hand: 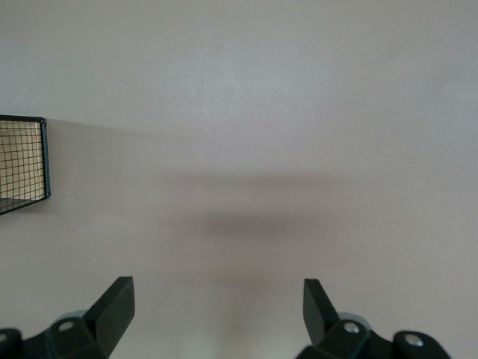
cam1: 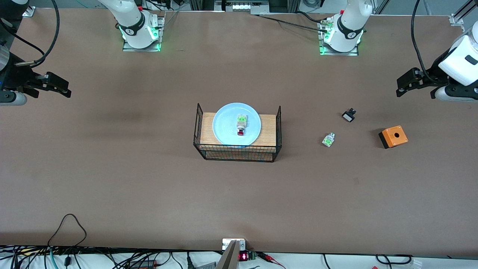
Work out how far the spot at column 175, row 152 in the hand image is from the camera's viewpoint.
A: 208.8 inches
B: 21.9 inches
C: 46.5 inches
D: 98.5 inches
B
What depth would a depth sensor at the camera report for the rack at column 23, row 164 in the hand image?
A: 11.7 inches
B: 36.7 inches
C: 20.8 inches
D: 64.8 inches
C
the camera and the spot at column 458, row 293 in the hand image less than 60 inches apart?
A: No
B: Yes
B
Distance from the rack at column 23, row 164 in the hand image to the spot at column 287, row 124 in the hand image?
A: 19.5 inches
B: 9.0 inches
A
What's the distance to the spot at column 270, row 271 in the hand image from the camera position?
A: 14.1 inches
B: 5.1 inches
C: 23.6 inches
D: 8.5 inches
C
